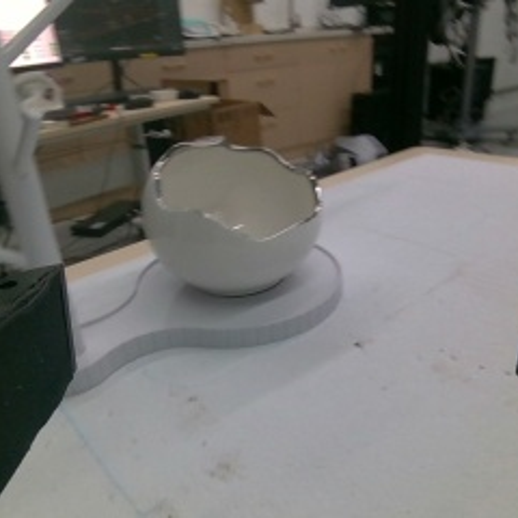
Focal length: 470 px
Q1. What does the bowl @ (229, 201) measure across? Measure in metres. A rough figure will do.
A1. Width-wise, the bowl @ (229, 201) comes in at 0.13 metres.

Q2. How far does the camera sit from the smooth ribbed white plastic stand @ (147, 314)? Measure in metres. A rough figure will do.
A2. The distance from the camera to the smooth ribbed white plastic stand @ (147, 314) is 0.34 metres.

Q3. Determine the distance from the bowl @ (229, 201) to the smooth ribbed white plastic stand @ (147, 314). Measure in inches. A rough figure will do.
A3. The distance separating the bowl @ (229, 201) and the smooth ribbed white plastic stand @ (147, 314) is roughly 5 inches.

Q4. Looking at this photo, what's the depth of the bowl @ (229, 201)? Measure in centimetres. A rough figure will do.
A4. The z-distance from the camera to the bowl @ (229, 201) is 40 centimetres.

